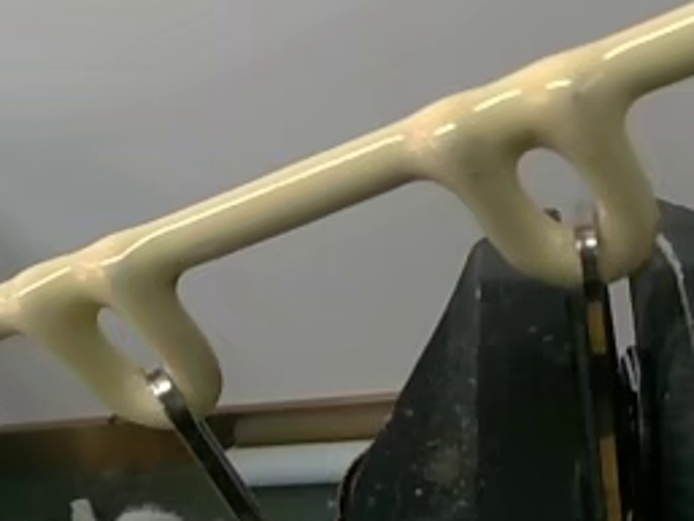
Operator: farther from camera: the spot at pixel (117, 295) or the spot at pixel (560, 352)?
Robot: the spot at pixel (117, 295)
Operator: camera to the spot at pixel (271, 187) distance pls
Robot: 3.5 inches
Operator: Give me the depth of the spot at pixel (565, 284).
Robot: 3.1 inches
